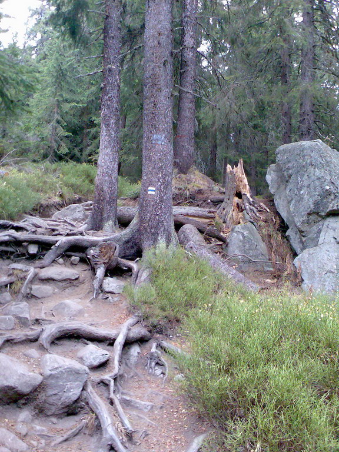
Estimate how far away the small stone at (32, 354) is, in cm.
518.0
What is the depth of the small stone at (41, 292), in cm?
718.0
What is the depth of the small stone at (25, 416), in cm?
426.2
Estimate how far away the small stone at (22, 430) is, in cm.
406.2
